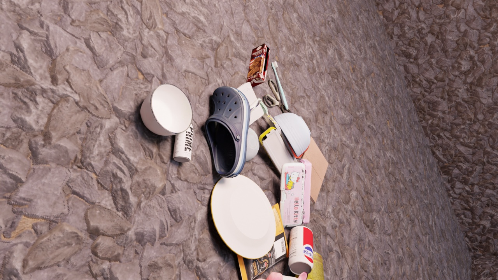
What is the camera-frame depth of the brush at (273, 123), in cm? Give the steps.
Edges: (263, 96), (285, 140)
Actual size across the line of sight ≈ 15.7 cm
Size in pixels = √((285 - 263)² + (140 - 96)²) = 49 px
Focal length ≈ 360 px
Distance = focal length · actual size / size in pixels = 360 · 15.7 / 49 = 115.3 cm
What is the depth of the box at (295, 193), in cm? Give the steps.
Edges: (296, 162), (294, 226)
Actual size across the line of sight ≈ 20.0 cm
Size in pixels = √((296 - 294)² + (226 - 162)²) = 64 px
Distance = focal length · actual size / size in pixels = 360 · 20.0 / 64 = 112.5 cm
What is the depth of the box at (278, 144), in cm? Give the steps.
Edges: (263, 115), (292, 162)
Actual size across the line of sight ≈ 17.4 cm
Size in pixels = √((292 - 263)² + (162 - 115)²) = 55 px
Distance = focal length · actual size / size in pixels = 360 · 17.4 / 55 = 113.9 cm
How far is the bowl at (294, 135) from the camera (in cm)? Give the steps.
Edges: (278, 114), (300, 157)
Actual size across the line of sight ≈ 15.1 cm
Size in pixels = √((300 - 278)² + (157 - 114)²) = 48 px
Distance = focal length · actual size / size in pixels = 360 · 15.1 / 48 = 113.2 cm
